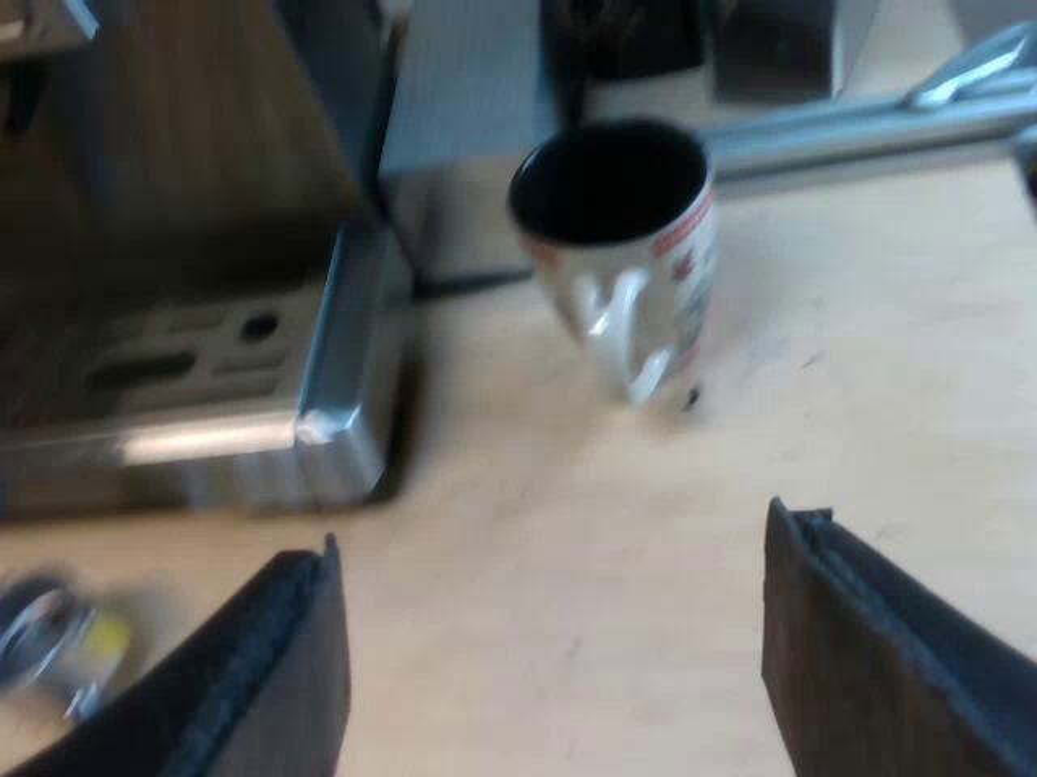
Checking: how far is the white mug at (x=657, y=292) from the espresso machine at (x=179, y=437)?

approx. 21 cm

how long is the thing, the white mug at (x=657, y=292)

approx. 11 cm

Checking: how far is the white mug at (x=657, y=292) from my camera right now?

approx. 40 cm

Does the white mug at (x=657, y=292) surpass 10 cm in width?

no

